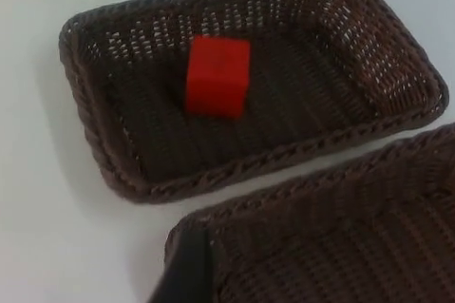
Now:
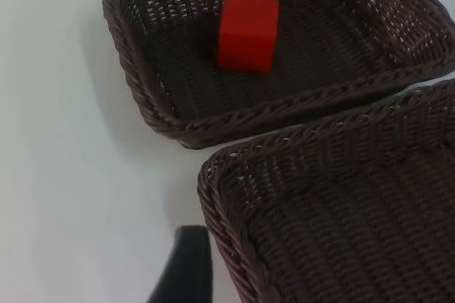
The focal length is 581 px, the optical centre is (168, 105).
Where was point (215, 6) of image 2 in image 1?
[181, 41]
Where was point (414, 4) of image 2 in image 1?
[391, 44]
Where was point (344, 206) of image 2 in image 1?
[321, 268]
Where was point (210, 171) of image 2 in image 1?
[178, 240]
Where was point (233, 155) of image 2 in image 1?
[203, 220]
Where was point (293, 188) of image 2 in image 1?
[266, 249]
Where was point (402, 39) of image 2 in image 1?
[378, 79]
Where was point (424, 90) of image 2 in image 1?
[403, 144]
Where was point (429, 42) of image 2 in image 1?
[407, 85]
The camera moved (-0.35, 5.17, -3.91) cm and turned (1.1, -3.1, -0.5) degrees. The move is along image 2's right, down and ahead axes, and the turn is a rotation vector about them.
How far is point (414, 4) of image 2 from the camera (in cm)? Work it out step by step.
Same point in image 1: (391, 44)
Lens distortion: small
Without the rotation = (391, 44) rotated by (-1.1, 3.1, 0.5) degrees = (428, 56)
Disparity in y = 56 − 4 = 52 px
Pixels from centre = 56 − 105 = -49 px
Depth = (focal length × move down − pixels from centre × move ahead) / disparity = (581 × 5.17 − (-49) × (-3.91)) / 52 = (3003.77 − 191.59) / 52 = 2812.18 / 52 = 54.1 cm
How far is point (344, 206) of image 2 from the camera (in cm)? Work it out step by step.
Same point in image 1: (321, 268)
Lens distortion: small
Without the rotation = (321, 268) rotated by (-1.1, 3.1, 0.5) degrees = (355, 284)
Disparity in y = 284 − 206 = 78 px
Pixels from centre = 284 − 105 = 179 px
Depth = (focal length × move down − pixels from centre × move ahead) / disparity = (581 × 5.17 − 179 × (-3.91)) / 78 = (3003.77 − (-699.89)) / 78 = 3703.66 / 78 = 47.5 cm
